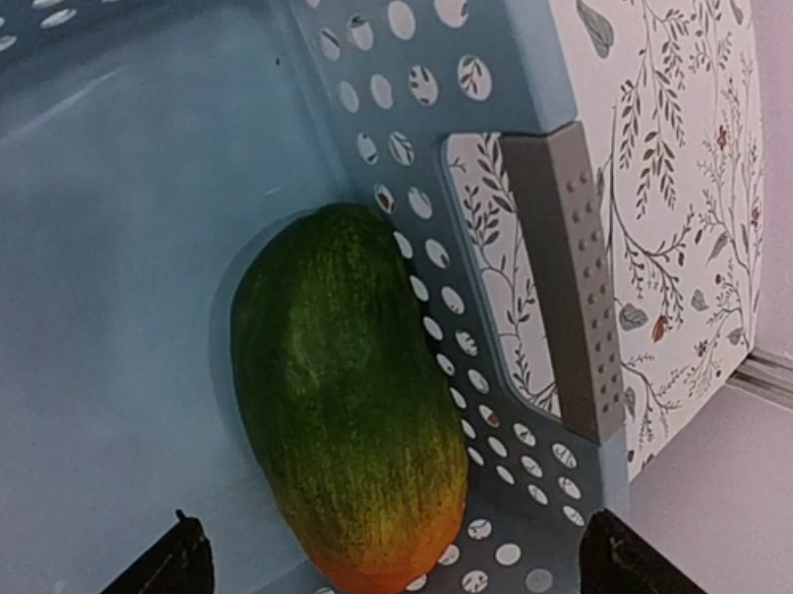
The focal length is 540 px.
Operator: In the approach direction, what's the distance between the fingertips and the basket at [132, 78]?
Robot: 0.072 meters
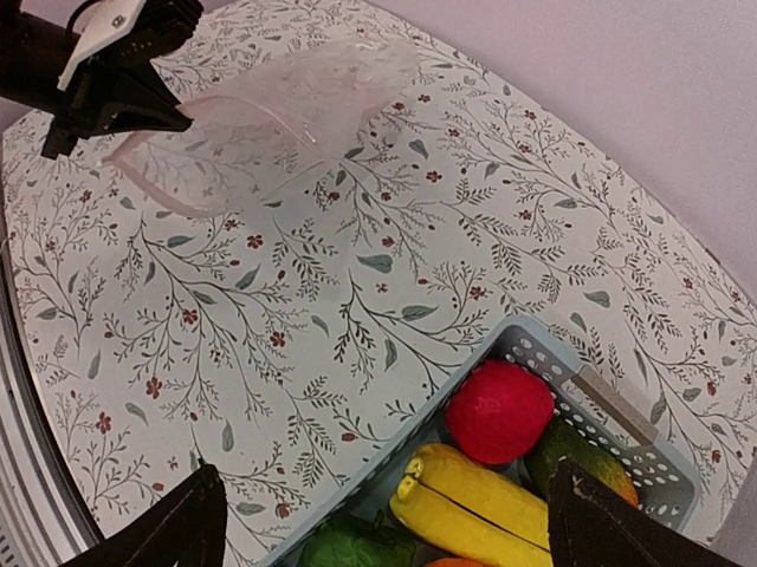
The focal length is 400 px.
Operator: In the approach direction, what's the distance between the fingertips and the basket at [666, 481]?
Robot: 0.076 meters
